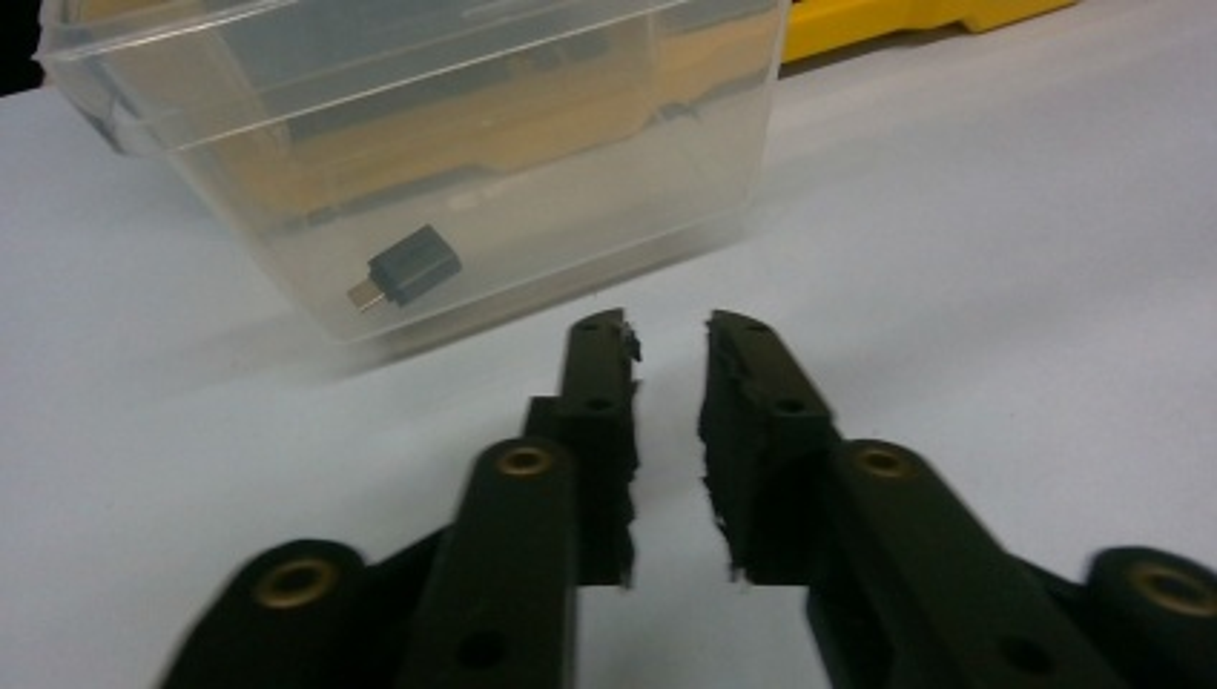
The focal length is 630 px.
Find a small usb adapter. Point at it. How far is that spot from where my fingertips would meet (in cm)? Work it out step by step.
Where the fingertips would meet: at (661, 386), depth: about 11.4 cm
Small usb adapter: at (417, 265), depth: about 14.6 cm
Forward = object depth - fingertip depth = 14.6 - 11.4 = 3.2 cm
Right of the fingertips: about -5.4 cm
Down from the fingertips: about -2.6 cm
Straight-line distance = sqrt(forward^2 + right^2 + down^2) = sqrt(3.2^2 + (-5.4)^2 + (-2.6)^2) = 6.8 cm
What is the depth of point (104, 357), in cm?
18.1
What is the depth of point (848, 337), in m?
0.17
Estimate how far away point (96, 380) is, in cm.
17.6
